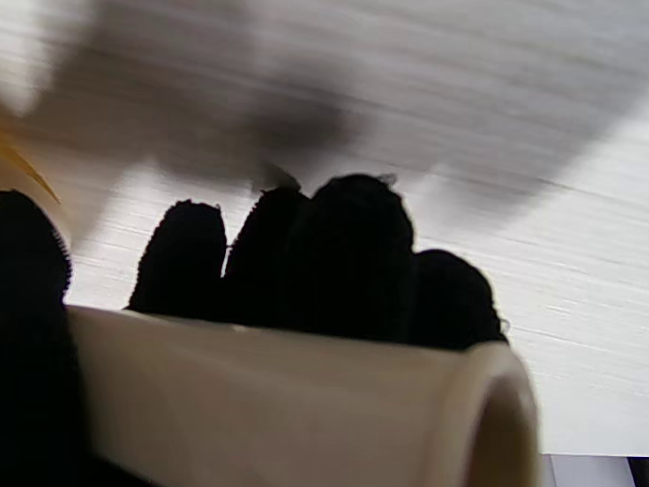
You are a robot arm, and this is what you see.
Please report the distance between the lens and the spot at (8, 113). 11.0 cm.
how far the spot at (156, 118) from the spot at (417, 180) 6.1 cm.
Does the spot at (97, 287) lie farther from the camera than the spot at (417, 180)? Yes.
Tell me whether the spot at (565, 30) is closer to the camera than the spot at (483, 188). Yes.
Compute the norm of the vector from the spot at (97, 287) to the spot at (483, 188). 17.6 cm.
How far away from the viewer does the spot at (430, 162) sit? 11.5 cm.
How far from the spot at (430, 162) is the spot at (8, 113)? 9.7 cm.
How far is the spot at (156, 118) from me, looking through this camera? 10.8 cm.
